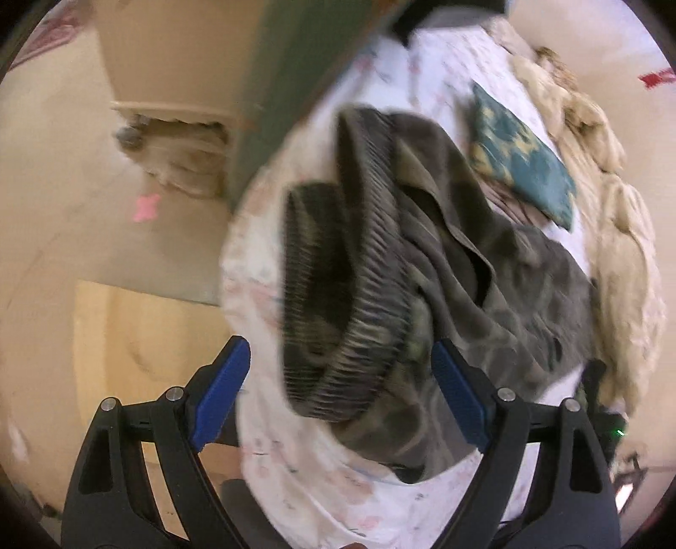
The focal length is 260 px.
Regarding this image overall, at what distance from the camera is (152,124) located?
0.463 metres

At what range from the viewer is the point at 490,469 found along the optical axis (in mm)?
40

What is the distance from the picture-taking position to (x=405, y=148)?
131mm

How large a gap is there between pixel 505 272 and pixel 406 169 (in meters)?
0.188

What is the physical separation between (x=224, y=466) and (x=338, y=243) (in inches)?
18.14

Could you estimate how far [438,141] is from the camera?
0.469 ft

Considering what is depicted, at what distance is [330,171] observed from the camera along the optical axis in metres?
0.167

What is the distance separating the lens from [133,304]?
1.159 feet

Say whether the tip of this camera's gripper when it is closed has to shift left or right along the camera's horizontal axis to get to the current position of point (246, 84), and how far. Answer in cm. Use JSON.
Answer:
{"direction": "left", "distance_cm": 8.4}

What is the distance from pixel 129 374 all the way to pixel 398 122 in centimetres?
53.9

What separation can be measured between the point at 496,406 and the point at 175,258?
61.4 cm

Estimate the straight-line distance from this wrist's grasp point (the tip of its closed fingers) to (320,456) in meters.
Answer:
0.100

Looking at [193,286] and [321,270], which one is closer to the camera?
[321,270]

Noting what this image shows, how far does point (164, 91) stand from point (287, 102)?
0.424 metres

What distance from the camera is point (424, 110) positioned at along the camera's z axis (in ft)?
0.735

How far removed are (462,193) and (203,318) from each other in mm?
429

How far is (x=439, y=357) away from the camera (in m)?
0.097

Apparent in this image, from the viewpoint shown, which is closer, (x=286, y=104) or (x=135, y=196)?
(x=286, y=104)

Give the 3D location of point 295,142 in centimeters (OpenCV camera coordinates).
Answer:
(-3.4, -10.1, 18.3)

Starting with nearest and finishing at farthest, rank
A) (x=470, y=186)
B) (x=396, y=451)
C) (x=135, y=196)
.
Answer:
(x=396, y=451) → (x=470, y=186) → (x=135, y=196)

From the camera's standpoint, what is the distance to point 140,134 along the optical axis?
1.472ft

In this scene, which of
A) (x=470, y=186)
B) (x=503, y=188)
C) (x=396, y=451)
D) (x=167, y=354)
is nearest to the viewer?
(x=396, y=451)

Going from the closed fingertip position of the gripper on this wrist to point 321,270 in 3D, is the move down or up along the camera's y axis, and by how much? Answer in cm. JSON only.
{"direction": "up", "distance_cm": 3.5}

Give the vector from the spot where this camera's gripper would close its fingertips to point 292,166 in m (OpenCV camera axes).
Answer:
(-0.035, -0.113, 0.050)

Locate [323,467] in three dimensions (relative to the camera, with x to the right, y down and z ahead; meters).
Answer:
(-0.012, 0.143, 0.150)

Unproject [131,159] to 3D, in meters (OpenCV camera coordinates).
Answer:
(-0.532, -0.287, 0.459)

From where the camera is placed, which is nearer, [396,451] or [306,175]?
[396,451]
